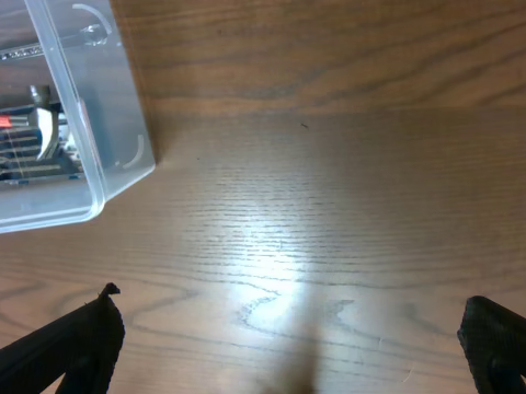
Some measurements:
Along the line the hand is pointing, how far ahead of the fingertips does the wrench at (92, 36) lie, in inches? Round it. Answer: 10 inches
In gripper-forward terms, how far away is the container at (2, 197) from the tips, in inches? Round it. Answer: 10 inches
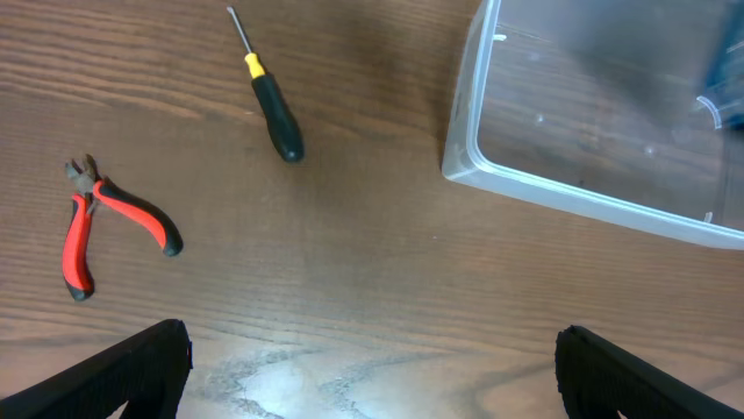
Along the line the hand is pointing, how far ahead of the fingertips does the screwdriver lie, in inches? Round it. Answer: 9 inches
